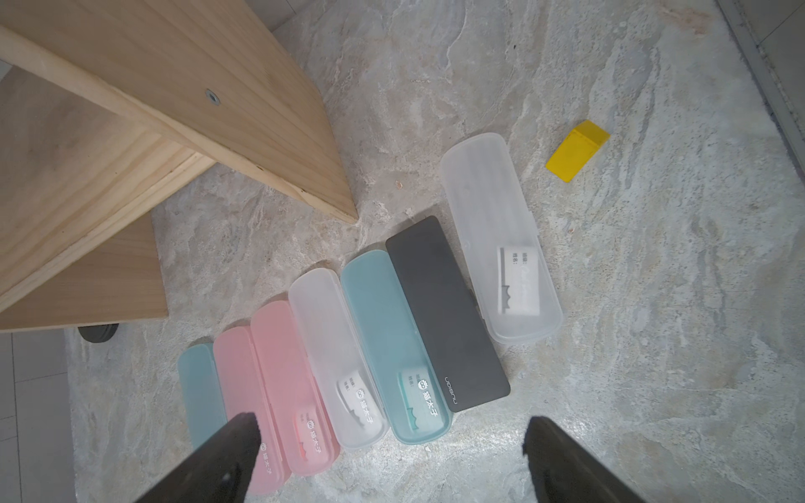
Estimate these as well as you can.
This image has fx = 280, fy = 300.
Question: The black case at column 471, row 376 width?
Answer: Roughly 7 cm.

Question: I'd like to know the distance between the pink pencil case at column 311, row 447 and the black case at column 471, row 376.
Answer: Roughly 24 cm.

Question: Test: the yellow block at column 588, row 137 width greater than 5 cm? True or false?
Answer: False.

